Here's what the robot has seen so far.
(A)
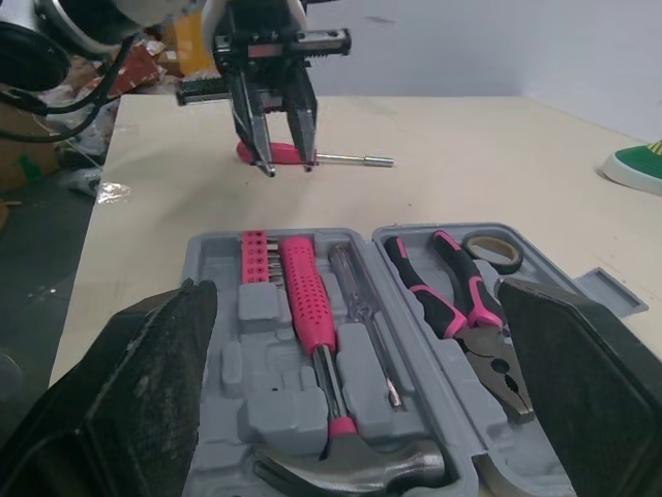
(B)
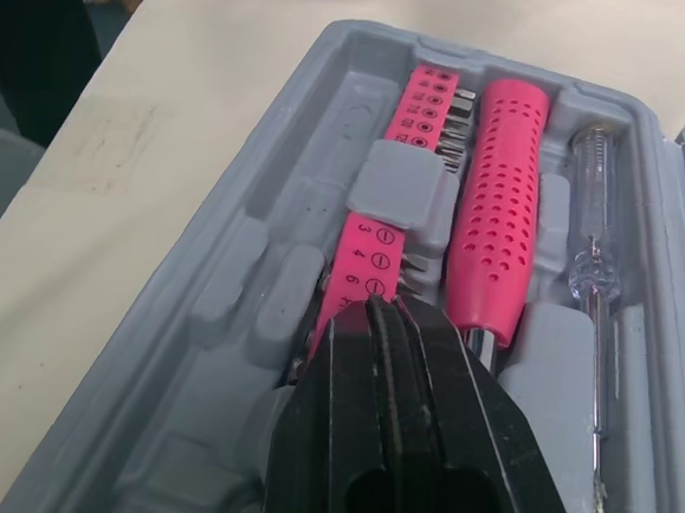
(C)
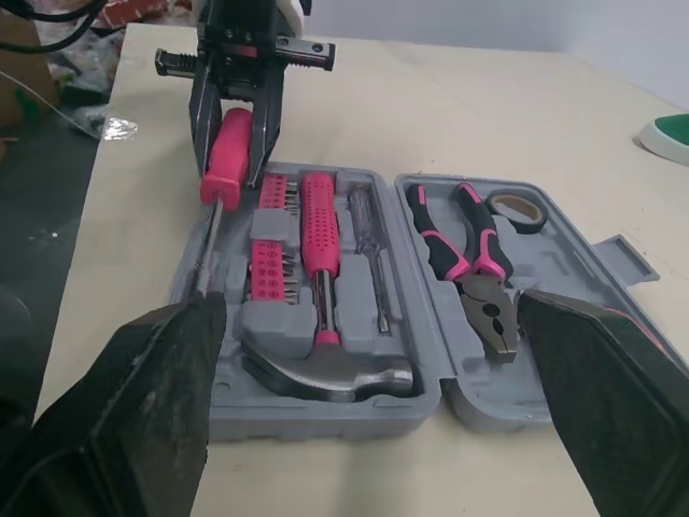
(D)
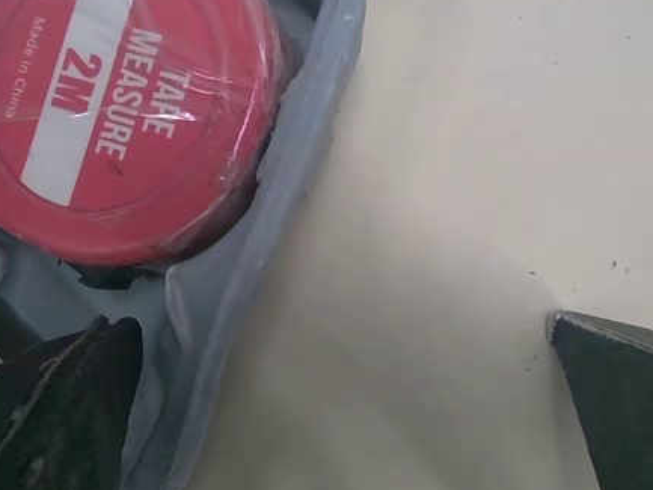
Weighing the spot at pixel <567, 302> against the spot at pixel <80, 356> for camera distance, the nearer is the spot at pixel <80, 356>.
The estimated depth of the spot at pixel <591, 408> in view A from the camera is 6.7 cm.
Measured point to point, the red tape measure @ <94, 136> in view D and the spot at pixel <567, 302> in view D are 7.9 cm apart.
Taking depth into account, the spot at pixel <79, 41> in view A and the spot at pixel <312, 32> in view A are 18.0 cm apart.
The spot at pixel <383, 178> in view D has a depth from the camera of 10.4 cm.
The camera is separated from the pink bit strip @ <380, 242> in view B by 11.9 cm.
